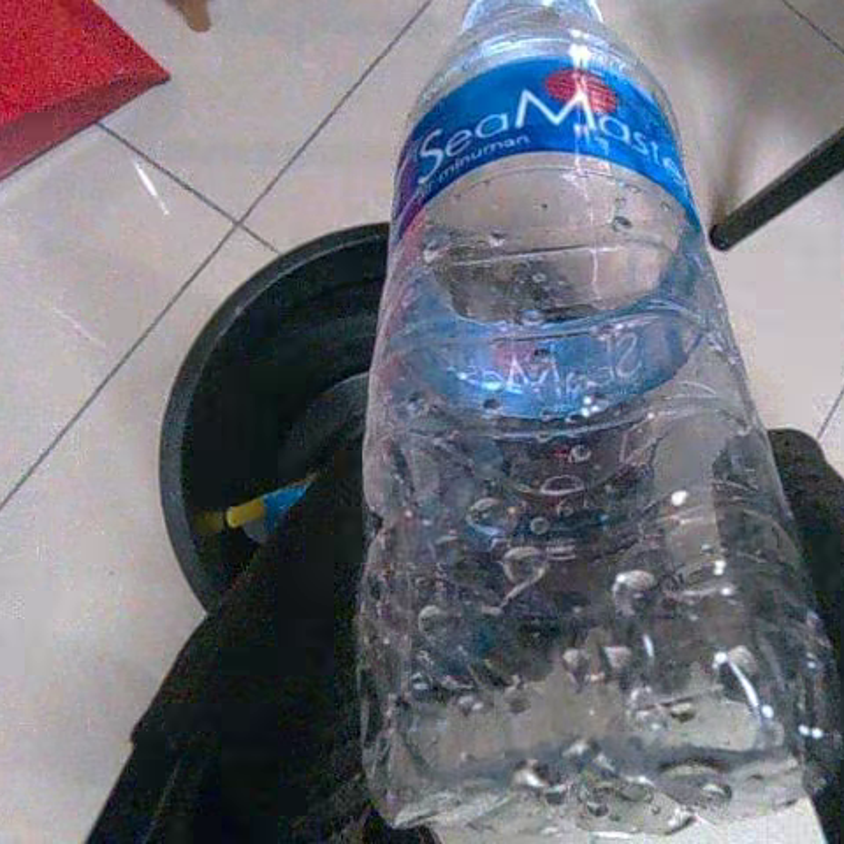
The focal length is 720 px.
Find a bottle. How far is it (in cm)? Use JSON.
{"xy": [595, 651], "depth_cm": 6.4}
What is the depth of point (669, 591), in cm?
6.5
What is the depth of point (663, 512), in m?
0.070
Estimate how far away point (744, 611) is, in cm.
6.4
